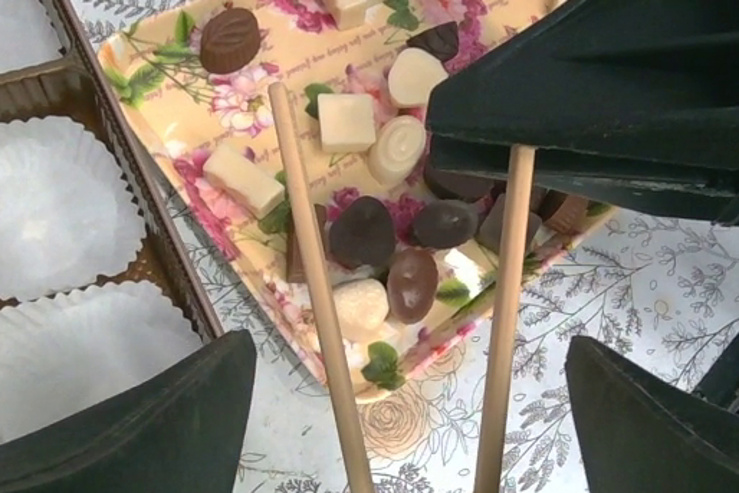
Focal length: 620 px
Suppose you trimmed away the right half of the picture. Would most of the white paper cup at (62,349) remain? Yes.
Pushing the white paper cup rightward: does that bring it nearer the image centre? Yes.
